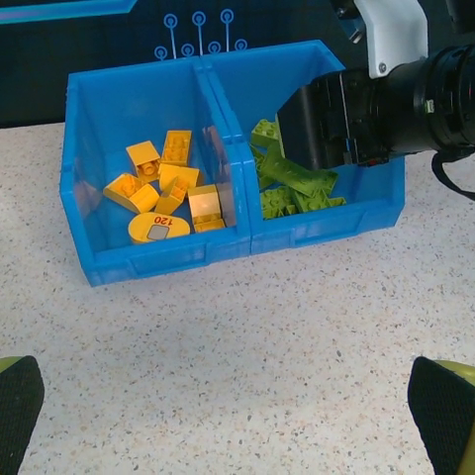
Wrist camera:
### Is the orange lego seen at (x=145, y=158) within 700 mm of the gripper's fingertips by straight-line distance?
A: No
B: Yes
B

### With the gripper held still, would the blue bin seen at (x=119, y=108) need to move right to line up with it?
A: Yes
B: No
A

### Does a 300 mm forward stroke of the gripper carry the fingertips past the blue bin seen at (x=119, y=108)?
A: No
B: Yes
A

